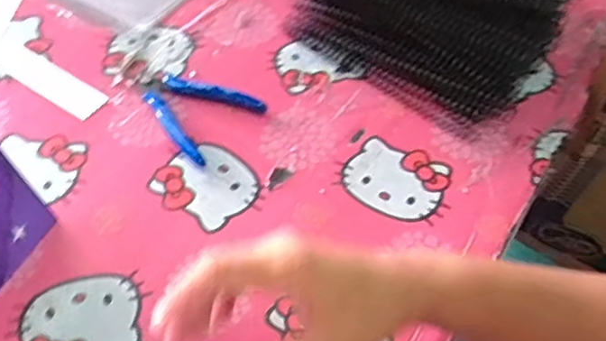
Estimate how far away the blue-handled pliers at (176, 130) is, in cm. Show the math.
Opposite edges: (122, 67), (205, 164)
True size across the view ≈ 11.1 cm
Size in pixels = √((205 - 122)² + (164 - 67)²) = 128 px
Focal length ≈ 610 px
Distance = focal length · true size / size in pixels = 610 · 11.1 / 128 = 52.9 cm
